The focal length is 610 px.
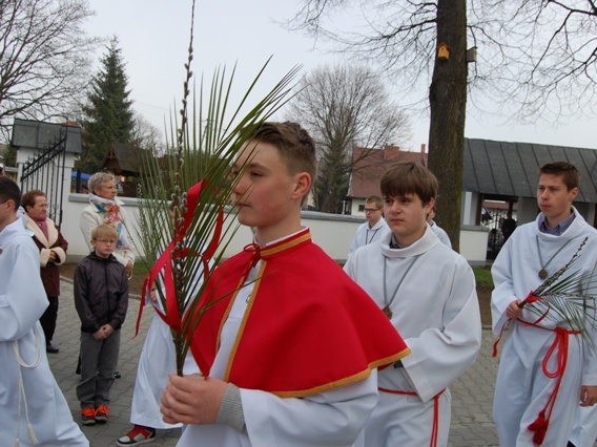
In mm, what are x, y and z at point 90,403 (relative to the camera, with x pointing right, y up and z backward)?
(-1853, -1609, -5473)

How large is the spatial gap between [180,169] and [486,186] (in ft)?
62.5

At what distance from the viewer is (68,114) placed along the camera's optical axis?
26.1m

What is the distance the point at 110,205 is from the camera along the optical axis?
21.4 ft

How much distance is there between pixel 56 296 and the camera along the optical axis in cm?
732

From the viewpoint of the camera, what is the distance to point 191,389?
65.9 inches

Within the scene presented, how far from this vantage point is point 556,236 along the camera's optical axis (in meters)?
4.25

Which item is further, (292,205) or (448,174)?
(448,174)

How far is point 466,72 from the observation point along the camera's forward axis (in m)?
11.8

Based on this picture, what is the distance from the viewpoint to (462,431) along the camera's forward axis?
232 inches

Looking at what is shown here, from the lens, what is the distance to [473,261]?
20.0 metres

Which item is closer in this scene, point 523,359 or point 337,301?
point 337,301

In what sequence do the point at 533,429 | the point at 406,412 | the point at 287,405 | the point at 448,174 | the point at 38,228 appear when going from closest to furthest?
the point at 287,405, the point at 406,412, the point at 533,429, the point at 38,228, the point at 448,174

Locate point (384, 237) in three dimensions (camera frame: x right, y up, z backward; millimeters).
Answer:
(486, -81, -3441)

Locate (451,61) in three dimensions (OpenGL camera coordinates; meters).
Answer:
(2.96, 3.14, -11.71)

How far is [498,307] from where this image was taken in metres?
4.29

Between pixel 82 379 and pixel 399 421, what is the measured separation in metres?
3.50

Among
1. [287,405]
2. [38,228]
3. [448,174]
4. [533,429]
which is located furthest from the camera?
[448,174]

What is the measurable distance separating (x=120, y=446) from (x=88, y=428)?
515 millimetres

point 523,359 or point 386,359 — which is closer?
point 386,359

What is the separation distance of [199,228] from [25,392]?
3302 mm

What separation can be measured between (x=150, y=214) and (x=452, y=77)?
1087 centimetres

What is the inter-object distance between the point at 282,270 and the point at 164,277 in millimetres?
401
